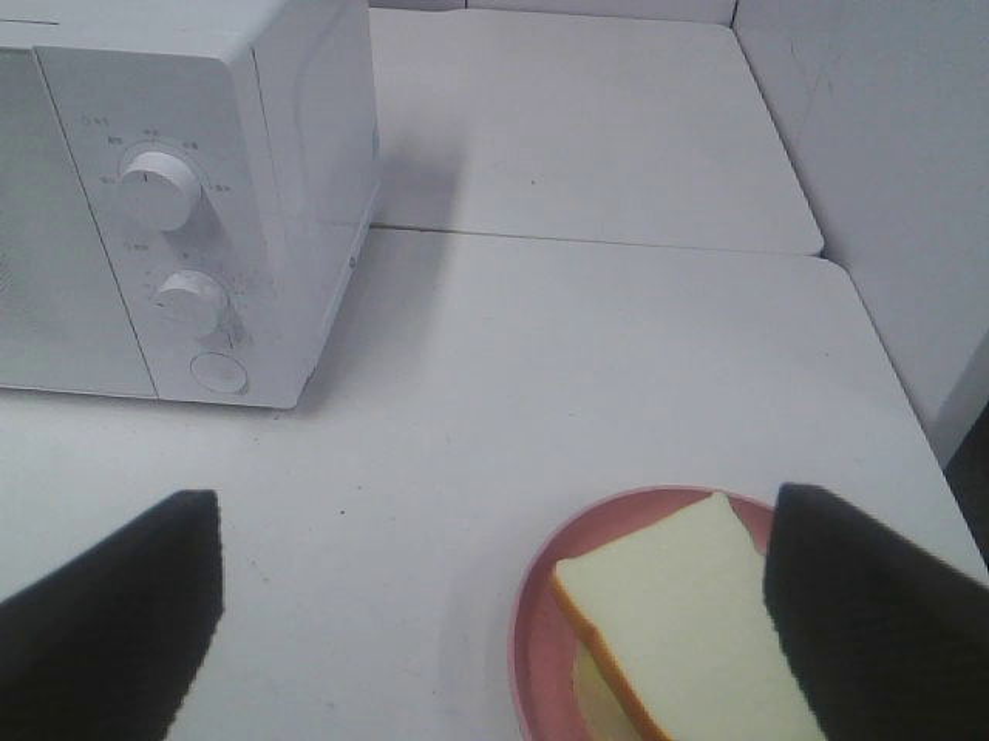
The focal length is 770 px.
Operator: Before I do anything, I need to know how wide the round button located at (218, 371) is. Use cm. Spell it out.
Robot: Three centimetres
